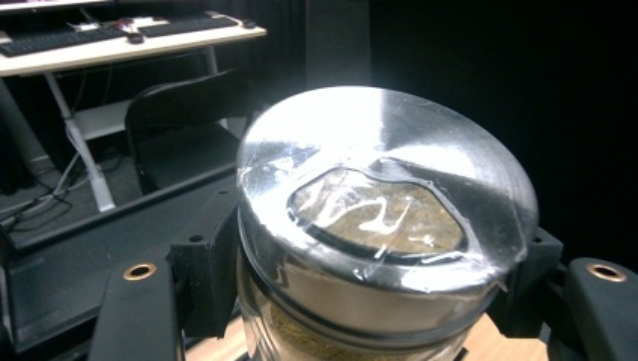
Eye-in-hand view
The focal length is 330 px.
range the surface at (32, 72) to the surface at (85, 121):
0.46 m
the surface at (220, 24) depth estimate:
1.65 m
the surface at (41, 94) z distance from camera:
1.55 m
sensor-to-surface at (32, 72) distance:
1.17 m
